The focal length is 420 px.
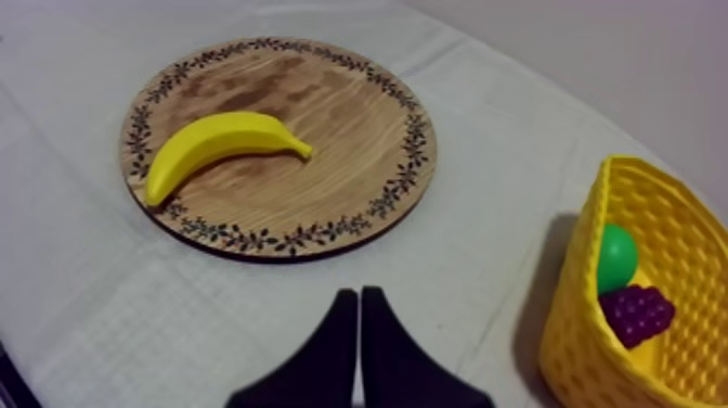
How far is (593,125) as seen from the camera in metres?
0.542

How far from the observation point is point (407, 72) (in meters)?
0.507

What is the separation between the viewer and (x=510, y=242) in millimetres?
368

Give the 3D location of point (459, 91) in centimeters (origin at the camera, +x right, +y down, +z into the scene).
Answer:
(10.4, -14.1, 50.3)

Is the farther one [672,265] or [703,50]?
[703,50]

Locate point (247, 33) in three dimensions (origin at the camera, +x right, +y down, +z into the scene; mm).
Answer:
(-166, -223, 495)

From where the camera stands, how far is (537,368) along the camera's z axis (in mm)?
294

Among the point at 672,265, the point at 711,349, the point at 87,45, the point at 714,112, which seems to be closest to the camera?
the point at 711,349

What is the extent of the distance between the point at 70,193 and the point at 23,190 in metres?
0.057

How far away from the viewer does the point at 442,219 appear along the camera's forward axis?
1.207 feet

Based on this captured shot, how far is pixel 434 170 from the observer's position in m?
0.404

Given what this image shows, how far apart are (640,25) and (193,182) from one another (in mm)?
600

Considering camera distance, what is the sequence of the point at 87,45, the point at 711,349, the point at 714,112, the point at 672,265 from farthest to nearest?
the point at 714,112
the point at 87,45
the point at 672,265
the point at 711,349

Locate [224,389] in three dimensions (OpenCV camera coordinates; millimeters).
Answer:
(-97, 117, 239)

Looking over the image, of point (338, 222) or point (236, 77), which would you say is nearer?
point (338, 222)

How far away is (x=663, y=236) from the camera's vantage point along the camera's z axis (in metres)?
0.347

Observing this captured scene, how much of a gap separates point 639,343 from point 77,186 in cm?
49.3

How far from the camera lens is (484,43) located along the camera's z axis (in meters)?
0.614

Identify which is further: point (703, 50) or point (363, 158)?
point (703, 50)

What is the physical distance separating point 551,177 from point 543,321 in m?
0.183

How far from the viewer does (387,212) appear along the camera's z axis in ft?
1.120

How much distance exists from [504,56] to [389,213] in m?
0.398

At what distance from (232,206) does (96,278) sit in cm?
12.3
